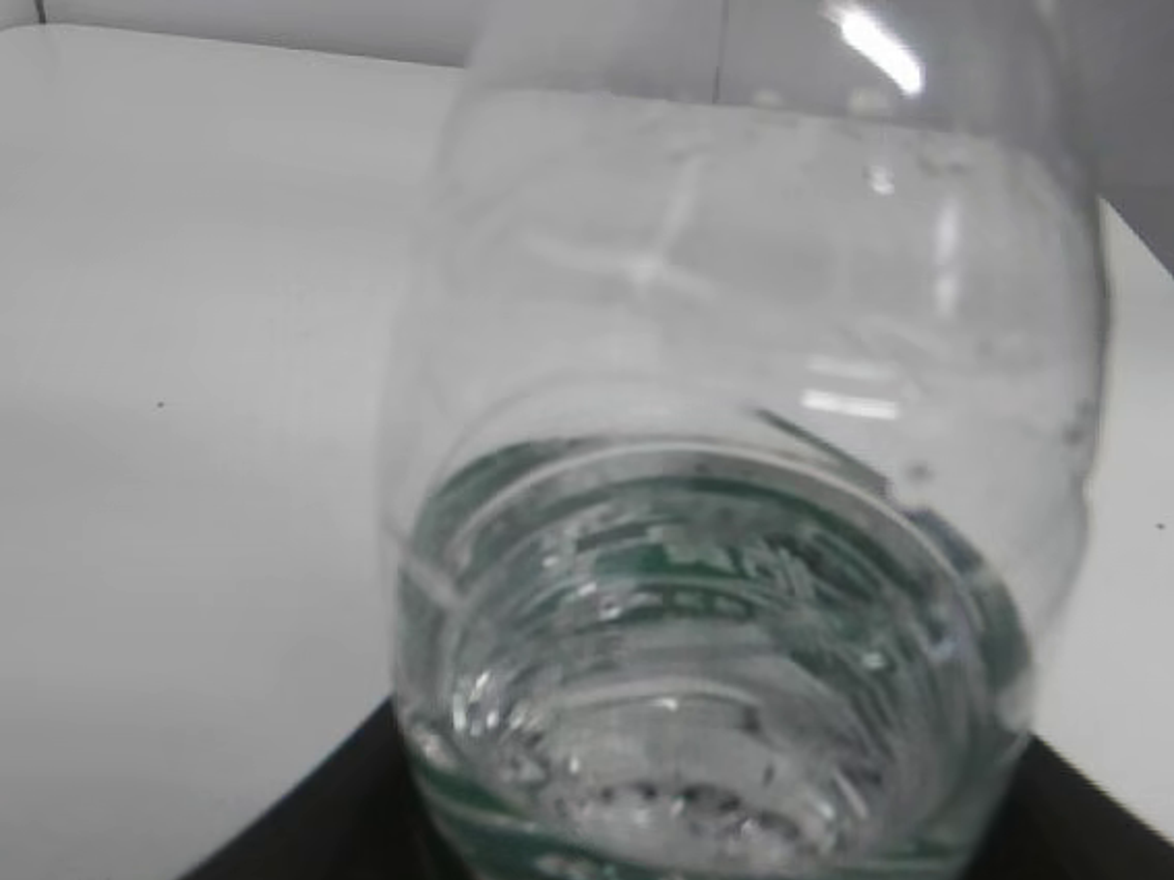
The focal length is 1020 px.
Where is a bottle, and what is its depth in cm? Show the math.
Pixel: (738, 423)
Edge pixels: (384, 494), (1081, 494)
Size in pixels = 1081 − 384 = 697 px
Actual size ≈ 18.5 cm
Depth = focal length × actual size / size in pixels = 1020 × 18.5 / 697 = 27.1 cm
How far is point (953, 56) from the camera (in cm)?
55.3
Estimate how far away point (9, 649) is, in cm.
20.1
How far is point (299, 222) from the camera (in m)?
0.384
